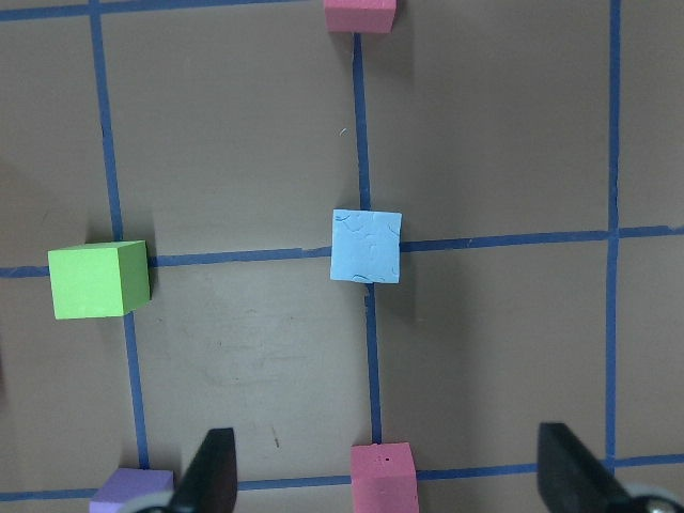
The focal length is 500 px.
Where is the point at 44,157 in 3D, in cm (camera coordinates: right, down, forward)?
(-29.0, -9.8, 47.8)

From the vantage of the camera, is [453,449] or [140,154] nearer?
[140,154]

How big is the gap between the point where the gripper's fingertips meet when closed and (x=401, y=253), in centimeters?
33.8

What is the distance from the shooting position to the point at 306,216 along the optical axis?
48.5cm

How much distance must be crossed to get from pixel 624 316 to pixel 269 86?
0.418m

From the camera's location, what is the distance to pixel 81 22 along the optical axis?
46.3cm

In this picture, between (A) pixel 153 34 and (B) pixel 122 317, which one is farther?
(B) pixel 122 317

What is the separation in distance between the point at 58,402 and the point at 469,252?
0.444m

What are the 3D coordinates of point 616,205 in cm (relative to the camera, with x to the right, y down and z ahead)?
(26.5, -5.2, 48.5)

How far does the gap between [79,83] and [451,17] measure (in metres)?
0.357

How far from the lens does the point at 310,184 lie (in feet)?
1.580

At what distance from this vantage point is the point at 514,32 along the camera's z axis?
0.465 m

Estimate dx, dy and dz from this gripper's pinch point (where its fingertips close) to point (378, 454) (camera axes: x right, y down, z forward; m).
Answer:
(0.022, 0.139, 0.335)

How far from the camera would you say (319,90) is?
0.471 m

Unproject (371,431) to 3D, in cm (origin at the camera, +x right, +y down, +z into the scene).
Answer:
(2.7, 17.8, 51.1)

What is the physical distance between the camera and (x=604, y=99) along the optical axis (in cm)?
47.3

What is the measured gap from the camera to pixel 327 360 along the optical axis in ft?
1.647

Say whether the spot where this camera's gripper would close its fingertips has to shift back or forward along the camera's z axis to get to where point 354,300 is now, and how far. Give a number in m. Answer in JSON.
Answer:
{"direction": "forward", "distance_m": 0.335}

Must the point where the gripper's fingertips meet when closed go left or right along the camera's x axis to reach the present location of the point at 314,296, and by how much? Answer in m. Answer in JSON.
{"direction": "left", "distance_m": 0.042}

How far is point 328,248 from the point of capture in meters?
0.488

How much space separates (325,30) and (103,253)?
286 millimetres

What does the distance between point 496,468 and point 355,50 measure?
0.444 m

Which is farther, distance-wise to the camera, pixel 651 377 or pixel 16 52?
pixel 651 377

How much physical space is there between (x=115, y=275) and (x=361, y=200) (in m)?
0.232

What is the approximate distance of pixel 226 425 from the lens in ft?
1.672
